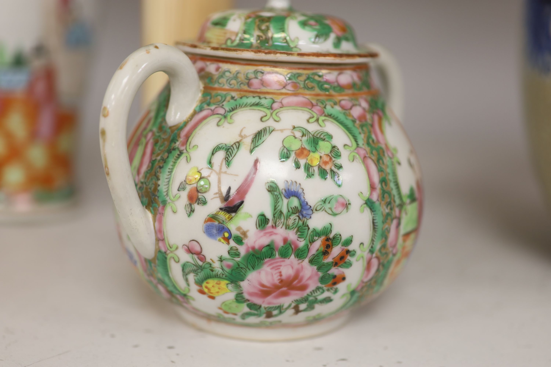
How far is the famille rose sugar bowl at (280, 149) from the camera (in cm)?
34.8
